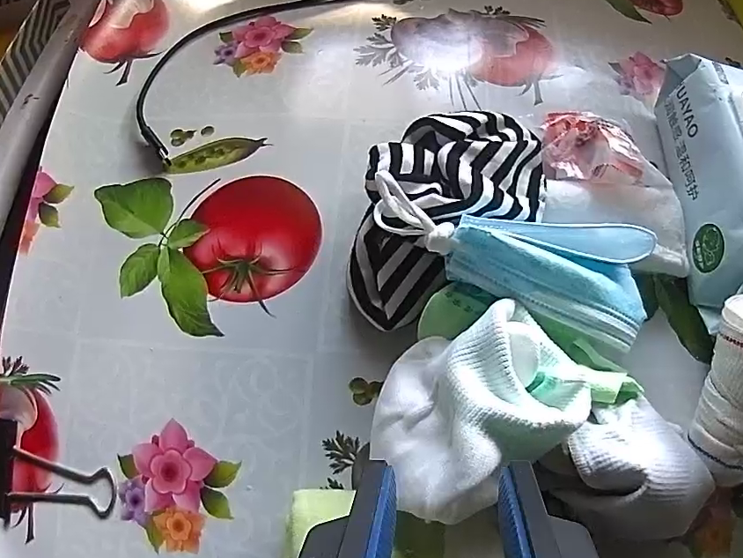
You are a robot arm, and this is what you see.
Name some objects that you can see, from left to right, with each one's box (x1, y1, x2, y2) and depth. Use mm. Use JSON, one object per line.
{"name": "black white striped cloth", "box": [349, 112, 543, 331], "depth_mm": 209}
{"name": "white sock", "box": [371, 299, 592, 524], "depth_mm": 181}
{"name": "blue face mask", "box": [377, 172, 656, 359], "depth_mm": 200}
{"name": "white sock", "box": [543, 398, 715, 540], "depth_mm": 175}

